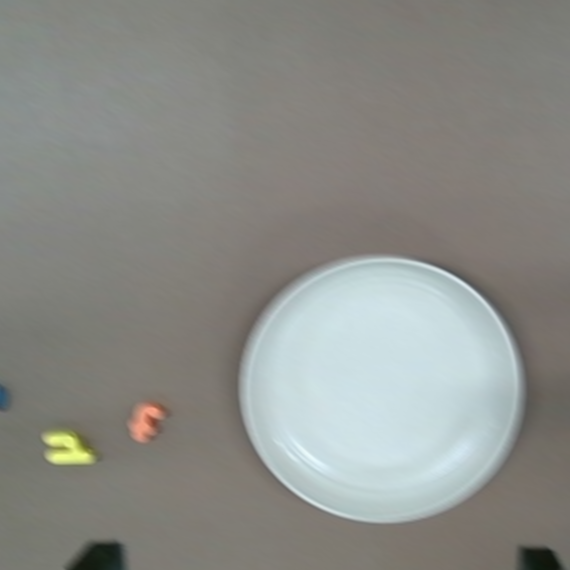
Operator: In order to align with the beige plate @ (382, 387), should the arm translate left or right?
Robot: right
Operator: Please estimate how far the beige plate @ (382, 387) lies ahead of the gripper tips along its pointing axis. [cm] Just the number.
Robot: 33.0
